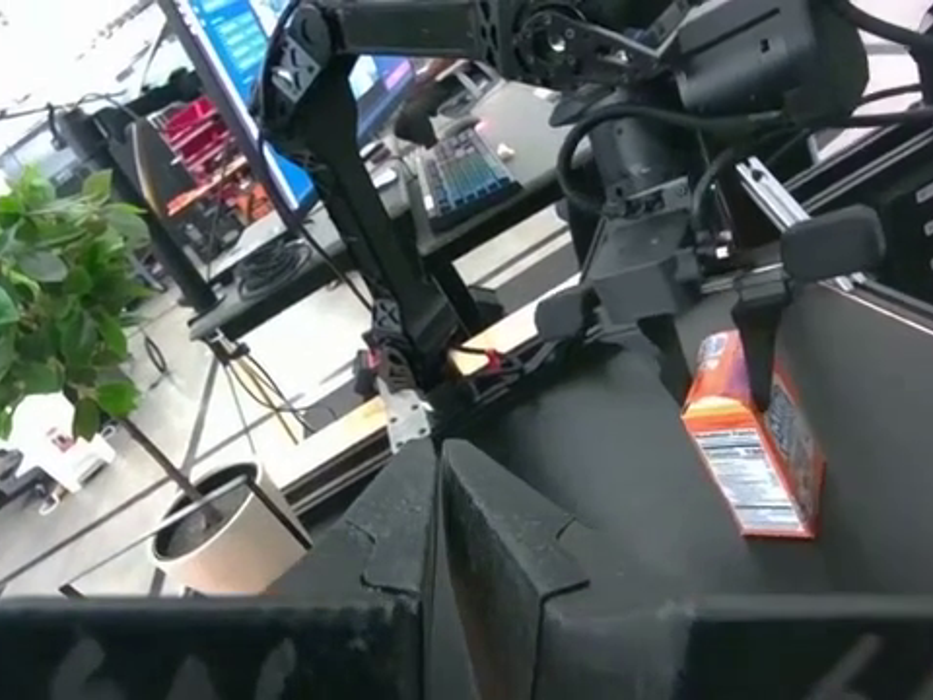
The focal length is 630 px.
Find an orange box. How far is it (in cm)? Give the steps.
Pixel: (760, 455)
Edge pixels: (704, 340), (806, 537)
Apparent span = √((806 − 704)² + (537 − 340)²) = 222 px
Actual span ≈ 13.9 cm
Depth = focal length × actual span / apparent span = 630 × 13.9 / 222 = 39.4 cm
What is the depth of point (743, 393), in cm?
36.1
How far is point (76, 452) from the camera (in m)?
3.783
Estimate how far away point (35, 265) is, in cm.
40.3
